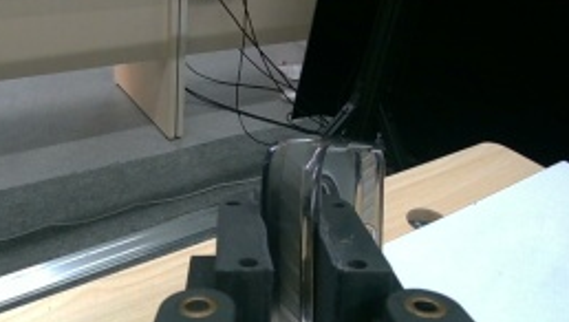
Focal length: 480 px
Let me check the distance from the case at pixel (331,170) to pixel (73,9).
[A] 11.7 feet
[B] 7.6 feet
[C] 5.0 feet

[C]

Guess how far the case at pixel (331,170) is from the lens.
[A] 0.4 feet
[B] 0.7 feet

[A]

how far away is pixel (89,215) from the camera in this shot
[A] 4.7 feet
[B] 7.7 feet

[A]

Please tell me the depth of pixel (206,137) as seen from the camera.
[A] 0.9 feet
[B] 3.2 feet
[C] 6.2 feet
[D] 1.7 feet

[C]

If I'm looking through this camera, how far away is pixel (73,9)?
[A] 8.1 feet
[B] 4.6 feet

[B]

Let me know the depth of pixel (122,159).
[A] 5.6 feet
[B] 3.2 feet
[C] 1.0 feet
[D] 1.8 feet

[A]

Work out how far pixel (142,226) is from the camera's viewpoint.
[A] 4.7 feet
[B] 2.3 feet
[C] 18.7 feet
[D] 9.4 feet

[A]

